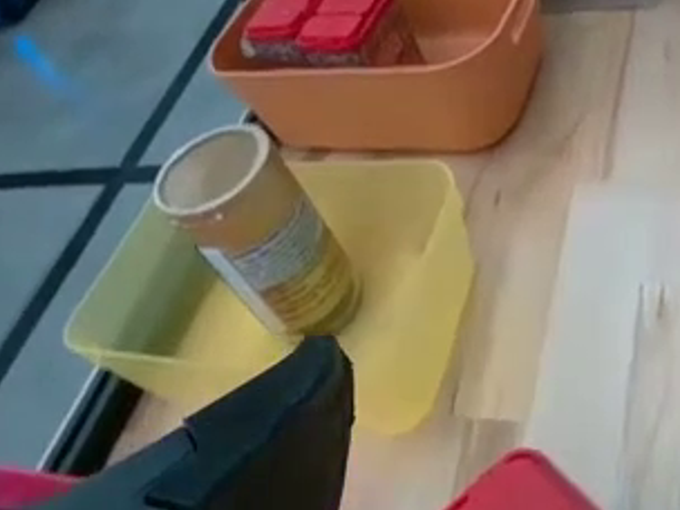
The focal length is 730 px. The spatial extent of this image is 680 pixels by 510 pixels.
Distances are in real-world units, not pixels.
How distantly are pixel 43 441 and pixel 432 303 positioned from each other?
158.0cm

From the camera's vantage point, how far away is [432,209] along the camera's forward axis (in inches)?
15.57

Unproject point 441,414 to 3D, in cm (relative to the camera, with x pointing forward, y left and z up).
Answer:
(35.3, -5.1, -7.8)

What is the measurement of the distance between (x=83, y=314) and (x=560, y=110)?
303 mm

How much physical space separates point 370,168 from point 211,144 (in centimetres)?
8.1

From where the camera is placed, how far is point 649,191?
1.250 ft

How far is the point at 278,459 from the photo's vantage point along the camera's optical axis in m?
0.077

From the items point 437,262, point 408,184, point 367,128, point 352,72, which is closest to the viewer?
point 437,262

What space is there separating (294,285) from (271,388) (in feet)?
0.956

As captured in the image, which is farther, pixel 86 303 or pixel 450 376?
pixel 86 303

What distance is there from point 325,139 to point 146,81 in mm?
2298

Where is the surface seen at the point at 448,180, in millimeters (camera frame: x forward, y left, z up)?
(361, -55, 38)

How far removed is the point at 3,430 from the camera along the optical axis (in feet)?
5.907

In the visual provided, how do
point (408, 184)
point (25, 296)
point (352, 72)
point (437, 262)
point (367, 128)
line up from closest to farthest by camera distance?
point (437, 262), point (408, 184), point (352, 72), point (367, 128), point (25, 296)

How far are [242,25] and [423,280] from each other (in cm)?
26.5

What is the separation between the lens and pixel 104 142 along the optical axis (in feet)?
8.133

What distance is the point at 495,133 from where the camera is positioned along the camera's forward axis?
0.439 meters

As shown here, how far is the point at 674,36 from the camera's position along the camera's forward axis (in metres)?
0.451

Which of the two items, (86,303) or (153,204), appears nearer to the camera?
(86,303)

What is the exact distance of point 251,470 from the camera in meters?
0.071

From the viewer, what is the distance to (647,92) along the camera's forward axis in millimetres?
429

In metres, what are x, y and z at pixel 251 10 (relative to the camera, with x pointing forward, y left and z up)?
(0.514, 0.058, 0.169)

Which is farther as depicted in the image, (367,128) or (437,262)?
(367,128)
